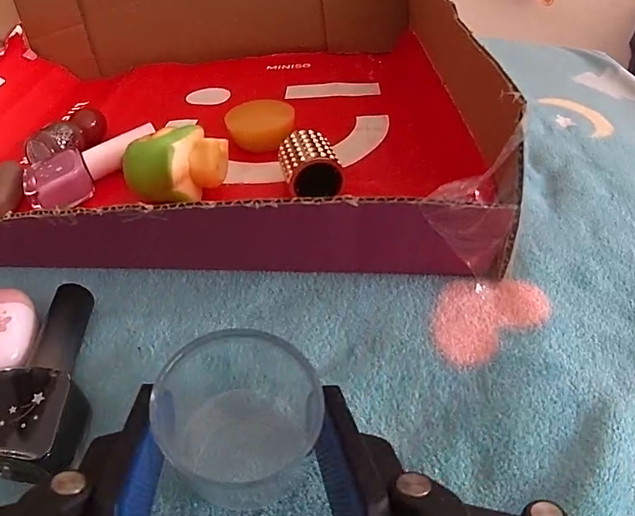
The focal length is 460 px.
farther from camera: the surface at (582, 466) than the surface at (57, 181)? (Y/N) -> N
Who's closer to the camera, the surface at (369, 368) or the surface at (1, 121)? -> surface at (369, 368)
Work out how far the surface at (147, 216) is from the camera's viewpoint. Report lengths in m. Just the number. -> 0.15
What's the camera depth reading for the surface at (600, 68) (m)? Just the number. -> 0.37
The surface at (517, 404) — depth (m)? Just the number. -> 0.13
